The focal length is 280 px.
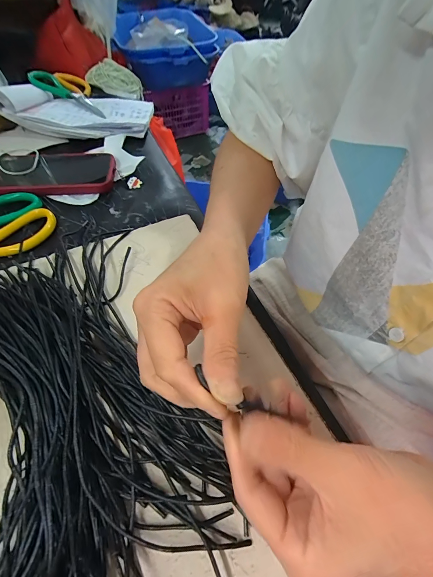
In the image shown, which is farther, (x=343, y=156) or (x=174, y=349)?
(x=343, y=156)

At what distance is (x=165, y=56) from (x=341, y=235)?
75.87 inches

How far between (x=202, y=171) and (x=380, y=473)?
6.371 feet

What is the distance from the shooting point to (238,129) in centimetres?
27.9

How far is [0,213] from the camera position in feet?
1.265

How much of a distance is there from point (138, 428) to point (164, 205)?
29.0cm

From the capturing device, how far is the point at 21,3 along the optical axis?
1.333 metres

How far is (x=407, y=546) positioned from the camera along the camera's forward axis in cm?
10.0

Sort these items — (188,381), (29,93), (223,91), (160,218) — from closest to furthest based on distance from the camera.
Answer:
(188,381)
(223,91)
(160,218)
(29,93)

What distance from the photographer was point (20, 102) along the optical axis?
49.3 centimetres

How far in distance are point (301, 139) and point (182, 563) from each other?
33.5 cm

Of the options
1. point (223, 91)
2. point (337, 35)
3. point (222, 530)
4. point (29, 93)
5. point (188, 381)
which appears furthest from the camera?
point (29, 93)

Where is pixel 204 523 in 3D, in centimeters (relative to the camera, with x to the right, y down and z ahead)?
(-0.8, 15.6, 17.2)

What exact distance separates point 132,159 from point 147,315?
1.210ft

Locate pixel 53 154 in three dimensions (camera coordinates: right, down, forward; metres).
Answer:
(-0.246, -0.201, 0.448)

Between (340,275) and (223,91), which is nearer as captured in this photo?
(340,275)

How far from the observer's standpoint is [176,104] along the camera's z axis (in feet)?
6.788

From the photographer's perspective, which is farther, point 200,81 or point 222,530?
point 200,81

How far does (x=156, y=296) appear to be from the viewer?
158 mm

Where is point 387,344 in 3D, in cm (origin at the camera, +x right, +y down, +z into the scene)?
(15.4, 5.1, 24.1)

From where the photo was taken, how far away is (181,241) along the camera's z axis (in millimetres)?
327

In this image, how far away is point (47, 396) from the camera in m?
0.206

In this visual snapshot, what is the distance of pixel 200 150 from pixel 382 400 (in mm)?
2040
